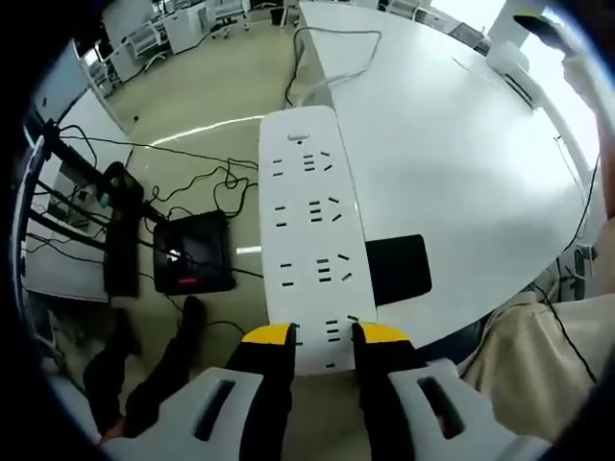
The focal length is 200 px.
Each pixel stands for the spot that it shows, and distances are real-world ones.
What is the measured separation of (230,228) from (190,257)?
24.2cm

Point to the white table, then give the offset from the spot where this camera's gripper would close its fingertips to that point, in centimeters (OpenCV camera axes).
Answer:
[452,164], offset (15.5, -12.7, 6.7)

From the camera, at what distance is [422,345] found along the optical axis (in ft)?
0.439

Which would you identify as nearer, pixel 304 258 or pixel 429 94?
pixel 304 258

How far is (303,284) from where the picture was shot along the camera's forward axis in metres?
0.131

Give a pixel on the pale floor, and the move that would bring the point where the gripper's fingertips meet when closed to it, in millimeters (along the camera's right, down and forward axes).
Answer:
[192,87], offset (-1153, -1327, 1070)

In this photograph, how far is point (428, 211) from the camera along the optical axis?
0.554ft

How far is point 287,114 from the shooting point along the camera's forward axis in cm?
17.2

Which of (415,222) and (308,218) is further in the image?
(415,222)

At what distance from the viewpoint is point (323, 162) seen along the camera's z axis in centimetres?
15.6

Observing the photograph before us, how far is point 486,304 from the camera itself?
0.147 metres

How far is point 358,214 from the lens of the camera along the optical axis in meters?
0.145

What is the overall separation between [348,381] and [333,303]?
0.975 metres

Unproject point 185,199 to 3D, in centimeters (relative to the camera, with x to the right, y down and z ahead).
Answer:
(-73.4, -16.6, 91.0)

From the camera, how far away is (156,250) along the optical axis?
762 millimetres

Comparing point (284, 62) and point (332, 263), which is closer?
point (332, 263)

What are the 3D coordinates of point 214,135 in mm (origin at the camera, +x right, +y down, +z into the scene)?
(-665, -588, 1037)

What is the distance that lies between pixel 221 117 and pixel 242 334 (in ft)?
4.289

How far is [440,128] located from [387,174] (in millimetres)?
132
